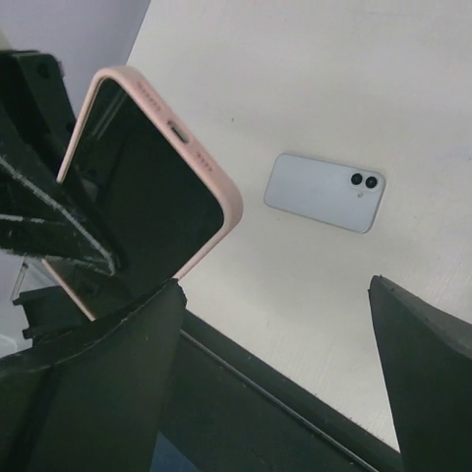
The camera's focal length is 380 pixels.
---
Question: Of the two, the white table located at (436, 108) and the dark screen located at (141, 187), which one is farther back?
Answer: My answer is the white table.

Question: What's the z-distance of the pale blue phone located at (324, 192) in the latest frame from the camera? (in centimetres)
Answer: Approximately 45.6 centimetres.

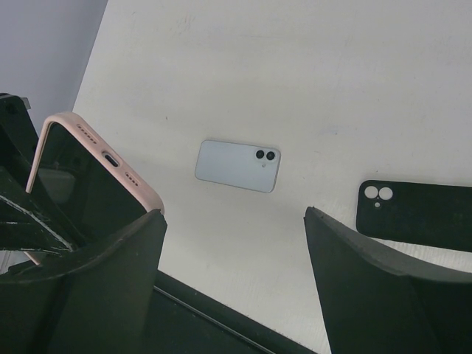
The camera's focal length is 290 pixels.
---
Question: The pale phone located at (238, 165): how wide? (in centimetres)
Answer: Just about 7.1 centimetres.

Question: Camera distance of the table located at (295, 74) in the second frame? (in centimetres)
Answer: Somewhere near 45.7 centimetres.

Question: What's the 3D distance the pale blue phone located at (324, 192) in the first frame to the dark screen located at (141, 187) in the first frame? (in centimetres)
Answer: About 31.0 centimetres, straight-line.

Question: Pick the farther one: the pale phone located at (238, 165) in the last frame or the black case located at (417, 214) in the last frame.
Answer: That would be the pale phone.

